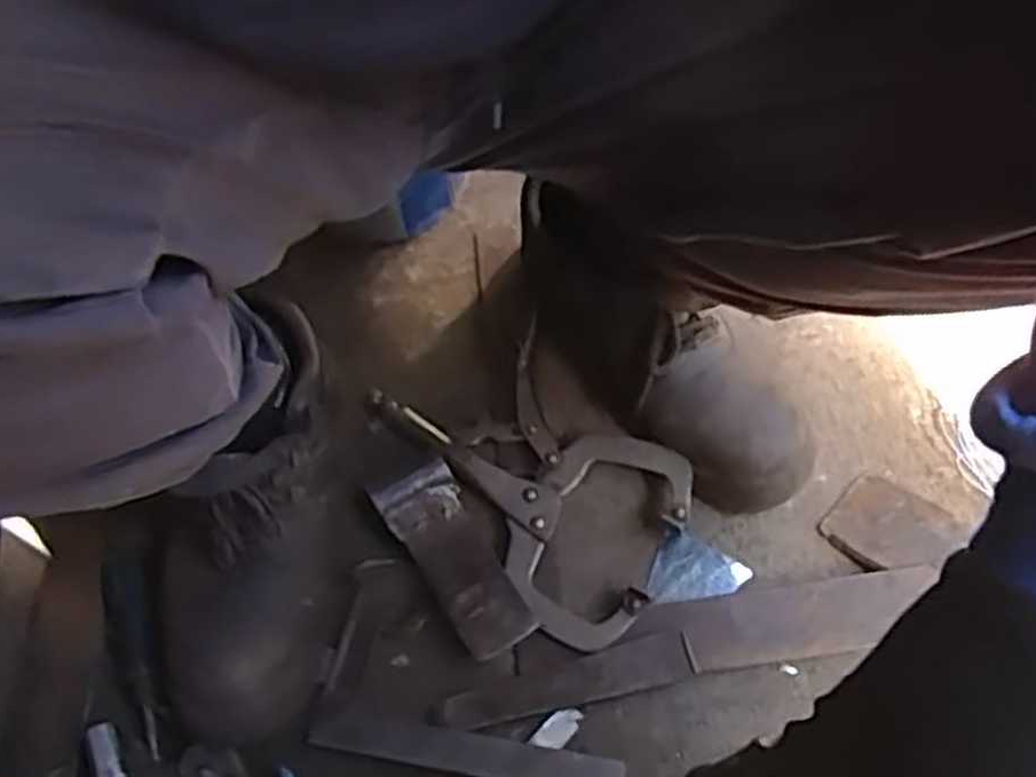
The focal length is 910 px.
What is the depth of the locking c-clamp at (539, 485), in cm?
67.6
